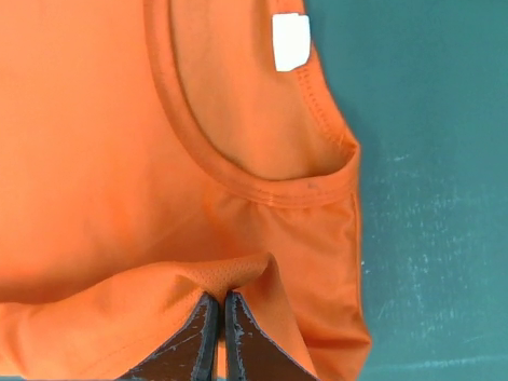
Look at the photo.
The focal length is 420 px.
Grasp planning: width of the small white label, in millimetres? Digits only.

18

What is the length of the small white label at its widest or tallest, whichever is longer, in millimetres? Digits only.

27

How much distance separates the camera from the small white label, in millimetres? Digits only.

206

